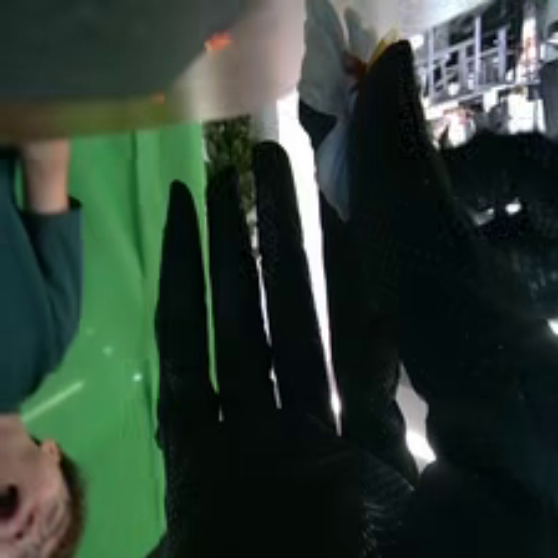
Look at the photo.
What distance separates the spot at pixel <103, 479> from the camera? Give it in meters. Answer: Approximately 1.204 m.
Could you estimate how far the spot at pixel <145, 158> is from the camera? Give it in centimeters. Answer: I'd estimate 121.4 cm.
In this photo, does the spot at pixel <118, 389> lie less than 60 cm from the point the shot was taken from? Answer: no
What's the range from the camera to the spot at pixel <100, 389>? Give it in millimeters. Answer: I'd estimate 1171 mm.
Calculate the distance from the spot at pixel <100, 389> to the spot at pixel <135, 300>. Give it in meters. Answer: 0.248 m or so.
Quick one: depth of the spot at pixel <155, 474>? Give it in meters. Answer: 1.405 m.
